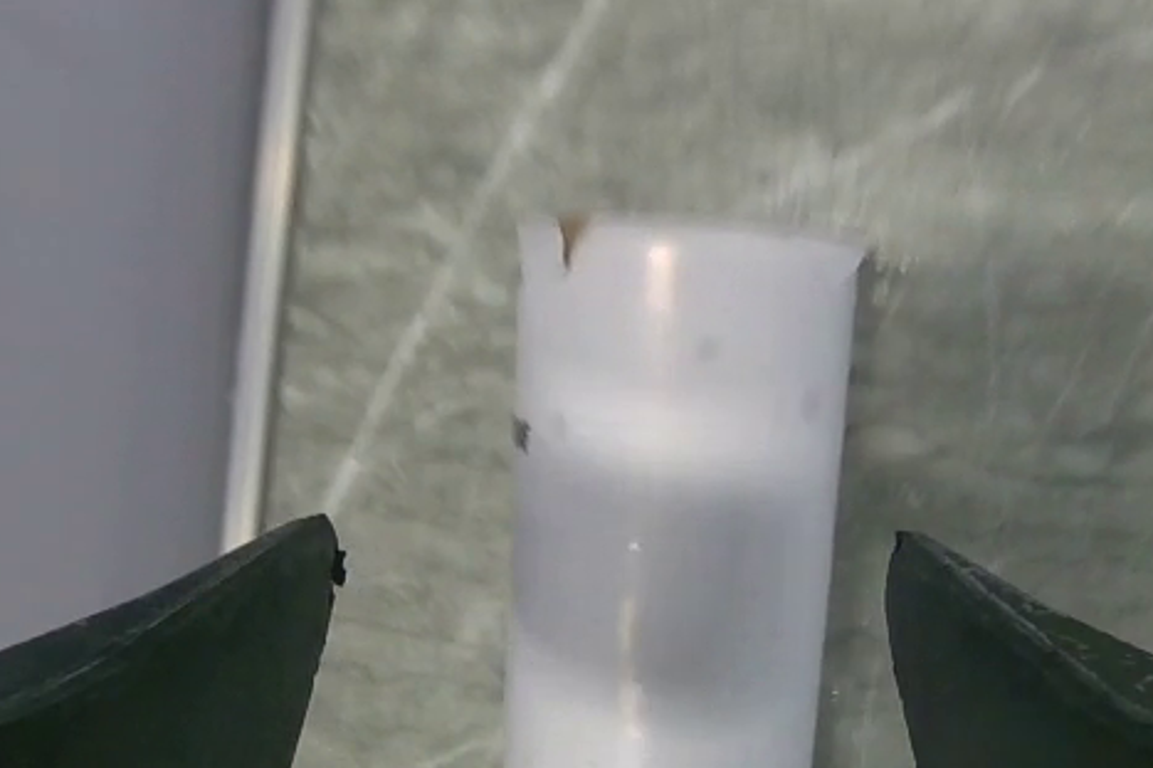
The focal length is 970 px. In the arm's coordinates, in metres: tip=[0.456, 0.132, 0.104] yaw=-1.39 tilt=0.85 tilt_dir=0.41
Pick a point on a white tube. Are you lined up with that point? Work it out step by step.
White tube: pixel (682, 344)
Going straight down, the gripper lands at: (651, 522)
Offset right in the picture ≈ 0.006 m
Offset up in the picture ≈ 0.031 m
Picture right, in the arm's axes = (cos(yaw), sin(yaw)) = (cos(-1.39), sin(-1.39)) = (0.180, -0.984)
Picture up, in the arm's axes = (-sin(yaw), cos(yaw)) = (0.984, 0.180)
Move = offset right × picture right + offset up × picture up = 0.006 × (0.180, -0.984) + 0.031 × (0.984, 0.180) = (0.032, 0.000) m
Target = tip + move = (0.456, 0.132) + (0.032, 0.000) = (0.488, 0.132) m
Distance to move = √(0.032² + 0.000²) = 0.032 m
Lined up (within 0.02 m)? 0.032 ≥ 0.02, so no
